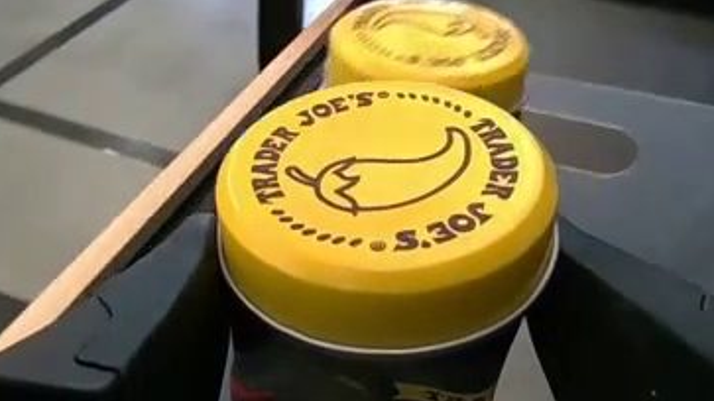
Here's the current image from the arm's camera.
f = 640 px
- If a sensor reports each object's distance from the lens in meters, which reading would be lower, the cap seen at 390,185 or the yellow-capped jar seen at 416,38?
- the cap
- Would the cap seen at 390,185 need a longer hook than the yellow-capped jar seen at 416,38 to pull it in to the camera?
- no
